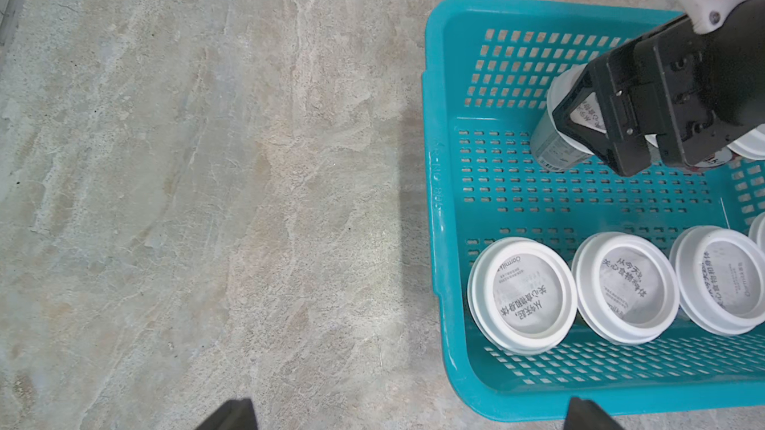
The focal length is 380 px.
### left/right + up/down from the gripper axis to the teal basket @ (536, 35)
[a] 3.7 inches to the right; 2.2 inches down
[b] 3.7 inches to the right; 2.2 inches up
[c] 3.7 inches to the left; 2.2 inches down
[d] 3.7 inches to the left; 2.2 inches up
[b] 3.7 inches to the right; 2.2 inches up

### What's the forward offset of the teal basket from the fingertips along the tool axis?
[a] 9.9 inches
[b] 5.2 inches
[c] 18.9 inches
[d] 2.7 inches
[a] 9.9 inches

